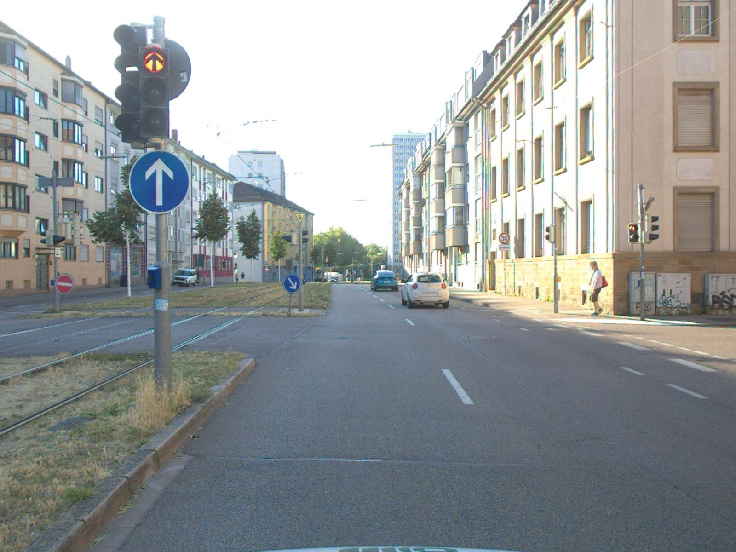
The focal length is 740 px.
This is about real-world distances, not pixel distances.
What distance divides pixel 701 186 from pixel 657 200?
1.58 meters

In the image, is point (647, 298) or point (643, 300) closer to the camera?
point (643, 300)

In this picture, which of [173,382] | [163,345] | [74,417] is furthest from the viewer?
[163,345]

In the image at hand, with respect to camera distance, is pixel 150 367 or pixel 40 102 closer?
pixel 150 367

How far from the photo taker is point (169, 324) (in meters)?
20.0

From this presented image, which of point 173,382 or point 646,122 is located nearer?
point 173,382

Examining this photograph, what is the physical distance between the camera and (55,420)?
707 cm

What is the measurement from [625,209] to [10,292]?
37.2 metres

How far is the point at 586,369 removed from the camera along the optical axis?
1189cm

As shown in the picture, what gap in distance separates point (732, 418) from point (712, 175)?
19.5 meters

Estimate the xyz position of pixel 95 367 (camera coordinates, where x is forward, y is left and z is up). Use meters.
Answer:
(11.39, 4.19, -1.34)

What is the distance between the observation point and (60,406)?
781cm

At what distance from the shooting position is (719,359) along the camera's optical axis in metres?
13.0

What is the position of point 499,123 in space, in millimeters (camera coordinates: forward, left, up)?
(42115, -7470, 8270)

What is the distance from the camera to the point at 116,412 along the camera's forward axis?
711 cm

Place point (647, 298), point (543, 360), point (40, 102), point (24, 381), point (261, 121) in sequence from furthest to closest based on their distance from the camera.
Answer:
point (40, 102) → point (647, 298) → point (261, 121) → point (543, 360) → point (24, 381)

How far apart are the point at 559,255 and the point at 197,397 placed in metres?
25.5

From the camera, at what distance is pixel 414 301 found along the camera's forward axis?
30499 millimetres

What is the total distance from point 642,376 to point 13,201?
43.1 m

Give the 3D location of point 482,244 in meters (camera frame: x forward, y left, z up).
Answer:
(46.75, -7.17, 1.87)

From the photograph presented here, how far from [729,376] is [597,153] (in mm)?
16826

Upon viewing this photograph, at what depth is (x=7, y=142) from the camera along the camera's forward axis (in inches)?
1766

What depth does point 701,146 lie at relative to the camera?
25278 mm
